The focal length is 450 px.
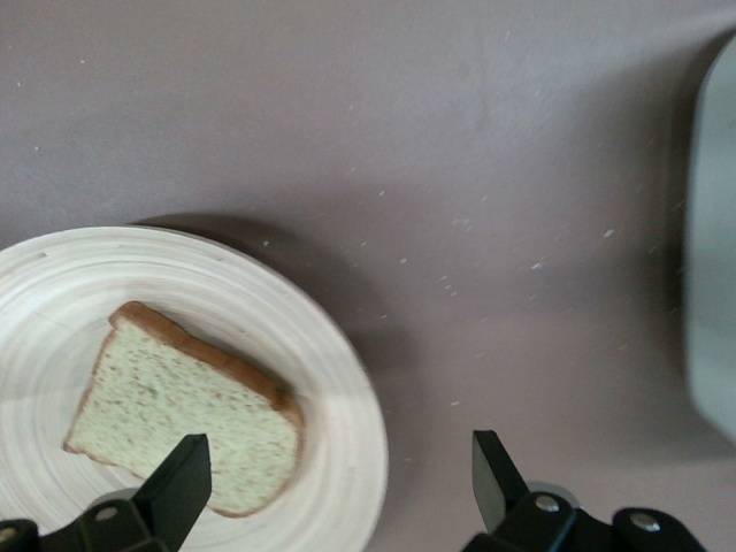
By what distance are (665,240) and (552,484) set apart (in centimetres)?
18.4

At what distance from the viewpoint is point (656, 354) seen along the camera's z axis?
0.949ft

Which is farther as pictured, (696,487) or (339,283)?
(696,487)

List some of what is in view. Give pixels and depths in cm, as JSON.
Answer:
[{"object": "bread", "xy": [184, 426], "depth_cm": 28.1}, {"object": "plate", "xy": [334, 378], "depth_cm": 26.5}]

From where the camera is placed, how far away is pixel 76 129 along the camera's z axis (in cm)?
26.8

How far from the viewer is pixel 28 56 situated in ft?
0.85

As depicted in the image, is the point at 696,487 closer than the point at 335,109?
No

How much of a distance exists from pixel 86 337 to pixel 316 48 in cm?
22.9

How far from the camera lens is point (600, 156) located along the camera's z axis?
0.852 feet

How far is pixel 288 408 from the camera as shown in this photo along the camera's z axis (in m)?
0.28

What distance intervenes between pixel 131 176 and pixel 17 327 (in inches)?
4.54

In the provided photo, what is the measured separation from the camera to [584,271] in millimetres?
277

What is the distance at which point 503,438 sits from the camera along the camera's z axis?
0.31 meters

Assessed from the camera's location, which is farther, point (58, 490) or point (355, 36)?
point (58, 490)

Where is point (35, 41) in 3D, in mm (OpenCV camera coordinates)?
(-195, -137, 256)

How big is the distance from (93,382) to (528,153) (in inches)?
11.80

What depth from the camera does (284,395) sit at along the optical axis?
28.4 centimetres

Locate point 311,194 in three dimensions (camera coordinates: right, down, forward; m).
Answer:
(-0.037, -0.051, 0.272)
